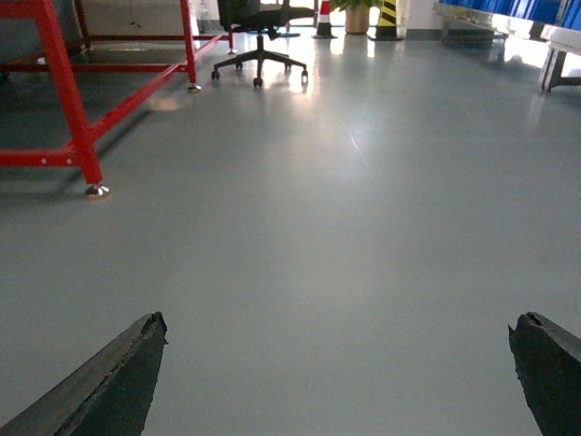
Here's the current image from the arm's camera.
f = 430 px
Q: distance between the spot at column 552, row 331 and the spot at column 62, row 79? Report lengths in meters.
1.425m.
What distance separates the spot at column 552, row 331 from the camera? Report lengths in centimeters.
8.6cm.
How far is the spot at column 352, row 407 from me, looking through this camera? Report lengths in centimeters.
75.1cm.
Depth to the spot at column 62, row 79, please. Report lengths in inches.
49.2in.
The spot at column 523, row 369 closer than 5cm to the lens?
No.
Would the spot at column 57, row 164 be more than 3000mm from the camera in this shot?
No.
